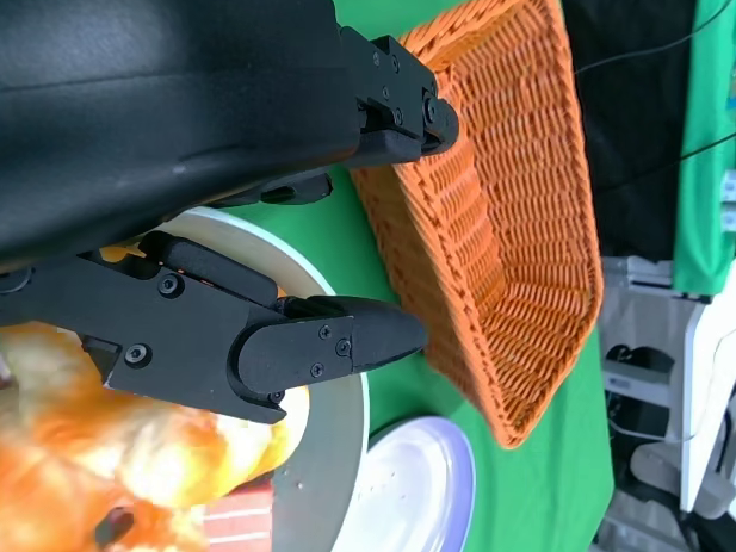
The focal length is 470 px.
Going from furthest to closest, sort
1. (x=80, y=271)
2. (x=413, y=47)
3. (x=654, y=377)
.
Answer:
1. (x=654, y=377)
2. (x=413, y=47)
3. (x=80, y=271)

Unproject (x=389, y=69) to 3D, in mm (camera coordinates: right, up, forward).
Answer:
(6, 59, 133)

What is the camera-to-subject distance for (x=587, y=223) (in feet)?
1.27

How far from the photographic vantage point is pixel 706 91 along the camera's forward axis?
652 mm

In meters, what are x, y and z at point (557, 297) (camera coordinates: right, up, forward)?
(0.176, -0.020, 0.431)

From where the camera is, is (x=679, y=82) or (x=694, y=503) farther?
(x=694, y=503)

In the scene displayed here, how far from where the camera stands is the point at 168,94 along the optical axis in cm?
6.9

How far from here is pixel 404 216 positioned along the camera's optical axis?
0.28 metres

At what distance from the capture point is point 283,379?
11.2cm

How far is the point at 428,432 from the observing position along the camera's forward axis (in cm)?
38.7

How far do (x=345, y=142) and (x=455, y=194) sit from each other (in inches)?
11.45

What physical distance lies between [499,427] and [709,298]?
72.0cm

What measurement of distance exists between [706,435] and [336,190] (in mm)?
1278

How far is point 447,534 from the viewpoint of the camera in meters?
0.43

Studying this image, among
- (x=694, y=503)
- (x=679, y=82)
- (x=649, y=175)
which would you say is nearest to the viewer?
(x=679, y=82)

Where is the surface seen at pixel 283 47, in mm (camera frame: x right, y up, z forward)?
(-15, 42, 84)

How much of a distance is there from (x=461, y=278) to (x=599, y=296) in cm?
22.2

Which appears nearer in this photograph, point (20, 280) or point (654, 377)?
point (20, 280)

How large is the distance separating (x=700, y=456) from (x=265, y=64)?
1416 mm

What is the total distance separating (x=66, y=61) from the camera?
0.06m

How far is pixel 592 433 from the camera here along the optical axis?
0.67 metres

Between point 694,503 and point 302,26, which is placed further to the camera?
point 694,503

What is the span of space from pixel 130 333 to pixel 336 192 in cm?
22.8
